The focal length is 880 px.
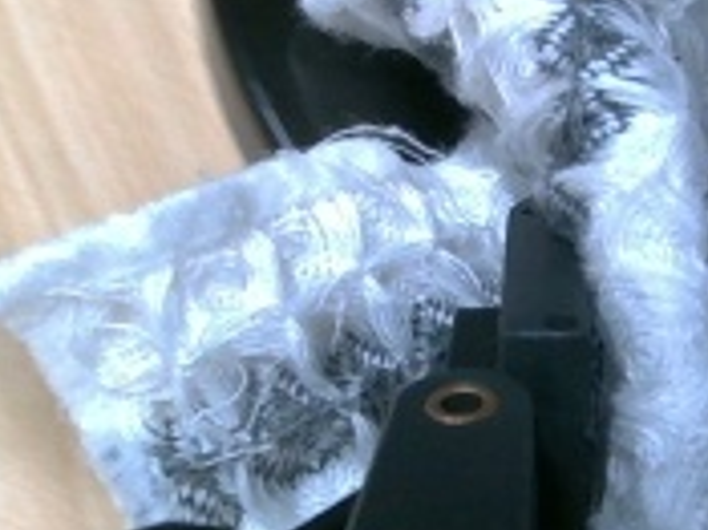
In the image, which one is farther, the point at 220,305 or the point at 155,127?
the point at 155,127

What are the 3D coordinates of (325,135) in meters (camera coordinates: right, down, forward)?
(-0.003, -0.016, 0.114)

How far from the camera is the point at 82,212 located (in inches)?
5.08

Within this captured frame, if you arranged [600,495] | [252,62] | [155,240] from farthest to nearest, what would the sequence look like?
[252,62] > [155,240] > [600,495]

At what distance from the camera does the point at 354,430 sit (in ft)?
0.297

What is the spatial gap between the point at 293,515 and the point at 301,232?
2.9 centimetres

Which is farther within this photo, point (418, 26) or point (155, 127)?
point (155, 127)

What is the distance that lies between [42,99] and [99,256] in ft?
0.167

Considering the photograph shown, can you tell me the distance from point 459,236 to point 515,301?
0.063ft

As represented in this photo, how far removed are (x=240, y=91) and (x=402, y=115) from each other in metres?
0.023

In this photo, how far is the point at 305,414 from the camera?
9.1cm

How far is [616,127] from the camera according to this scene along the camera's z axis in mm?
83

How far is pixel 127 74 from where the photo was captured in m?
0.142

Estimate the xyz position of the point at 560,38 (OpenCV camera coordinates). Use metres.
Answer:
(0.021, -0.023, 0.087)

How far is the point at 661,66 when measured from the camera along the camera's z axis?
0.277 feet

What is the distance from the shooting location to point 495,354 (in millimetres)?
84

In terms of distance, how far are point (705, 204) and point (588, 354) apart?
22 mm

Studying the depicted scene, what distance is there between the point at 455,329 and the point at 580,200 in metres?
0.018

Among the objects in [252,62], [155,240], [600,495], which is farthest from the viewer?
[252,62]

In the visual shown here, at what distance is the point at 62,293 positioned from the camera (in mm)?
96

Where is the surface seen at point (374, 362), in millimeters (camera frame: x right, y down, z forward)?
(3, 10, 92)

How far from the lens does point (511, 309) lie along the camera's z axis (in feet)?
0.255

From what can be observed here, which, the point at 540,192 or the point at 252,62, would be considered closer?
the point at 540,192
